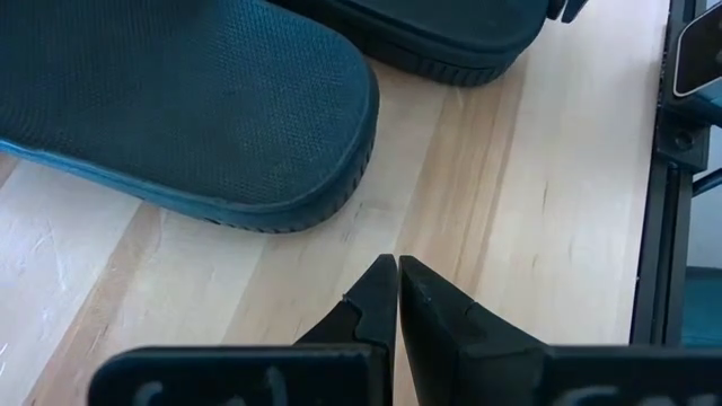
**What's the depth to pixel (131,50) (cm)? Digits only.**
12

**Give an estimate of the distance between pixel (295,297) and pixel (641,190). Use cm. Digits only.**
16

**Pixel (641,190) is how far from the camera (cm)? Digits only.**
17

**Pixel (492,247) — depth (cm)? Digits only.**
15

**How far does pixel (295,297) lie from the point of view of this shot (cm)? Digits only.**
13

**How far off is pixel (408,146) from whoever took this picture (cm)? Digits only.**
15

**What's the distance between pixel (492,247) and pixel (21,18) (cm)? Digits only.**
18

